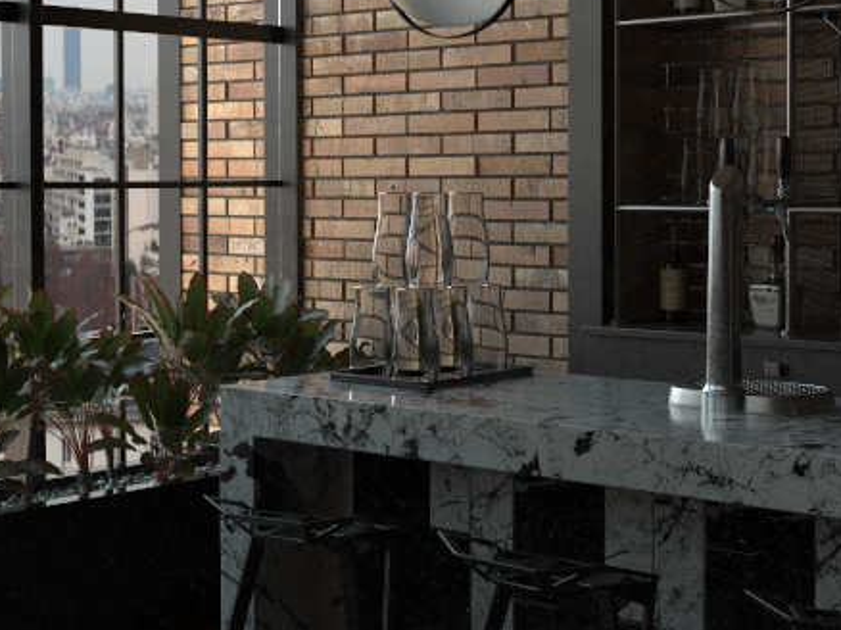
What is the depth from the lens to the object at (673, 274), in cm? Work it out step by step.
Opposite edges: (672, 225), (671, 323)
Real span across the line of sight: about 30.3 cm
Span in pixels = sqrt((672 - 671)^2 + (323 - 225)^2) = 98 px
Focal length: about 1700 px
Depth = focal length * real span / span in pixels = 1700 * 30.3 / 98 = 525.6 cm
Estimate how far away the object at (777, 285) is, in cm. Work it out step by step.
Opposite edges: (777, 232), (765, 330)
Real span across the line of sight: about 29.1 cm
Span in pixels = sqrt((777 - 765)^2 + (330 - 232)^2) = 99 px
Depth = focal length * real span / span in pixels = 1700 * 29.1 / 99 = 499.7 cm
